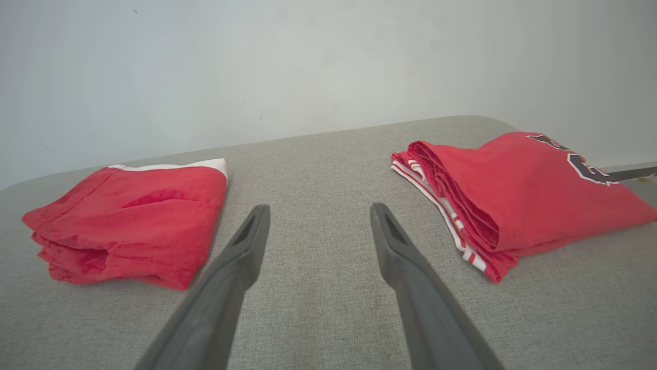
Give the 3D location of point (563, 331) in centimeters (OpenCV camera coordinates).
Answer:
(16.0, 8.7, 16.3)

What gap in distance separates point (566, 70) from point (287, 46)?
0.632 meters

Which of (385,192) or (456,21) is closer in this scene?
(385,192)

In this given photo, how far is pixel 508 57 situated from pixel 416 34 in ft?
0.713

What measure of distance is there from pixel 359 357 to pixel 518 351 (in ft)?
0.345

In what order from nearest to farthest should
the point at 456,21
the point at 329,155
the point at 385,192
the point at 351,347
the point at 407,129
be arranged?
the point at 351,347 → the point at 385,192 → the point at 329,155 → the point at 407,129 → the point at 456,21

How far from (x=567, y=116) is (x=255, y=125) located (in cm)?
78.4

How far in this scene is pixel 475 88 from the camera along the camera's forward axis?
22.40 inches

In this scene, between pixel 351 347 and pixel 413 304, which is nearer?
pixel 413 304

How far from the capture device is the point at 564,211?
8.04 inches

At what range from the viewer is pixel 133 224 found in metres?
0.227

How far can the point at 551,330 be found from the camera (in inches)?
6.49

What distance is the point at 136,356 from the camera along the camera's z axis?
0.180m

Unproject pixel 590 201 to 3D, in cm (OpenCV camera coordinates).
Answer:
(23.6, -0.4, 21.7)

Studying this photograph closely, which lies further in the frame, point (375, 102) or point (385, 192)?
point (375, 102)

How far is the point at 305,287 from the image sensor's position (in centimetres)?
20.7

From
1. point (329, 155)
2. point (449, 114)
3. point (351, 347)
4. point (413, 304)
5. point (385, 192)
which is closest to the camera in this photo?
point (413, 304)

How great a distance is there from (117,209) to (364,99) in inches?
20.05

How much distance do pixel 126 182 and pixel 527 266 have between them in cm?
42.0

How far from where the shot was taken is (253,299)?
0.203m

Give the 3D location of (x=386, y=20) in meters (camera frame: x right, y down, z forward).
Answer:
(0.114, -0.369, 0.490)

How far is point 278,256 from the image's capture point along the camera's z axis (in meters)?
0.231

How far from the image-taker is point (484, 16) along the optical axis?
0.487 meters
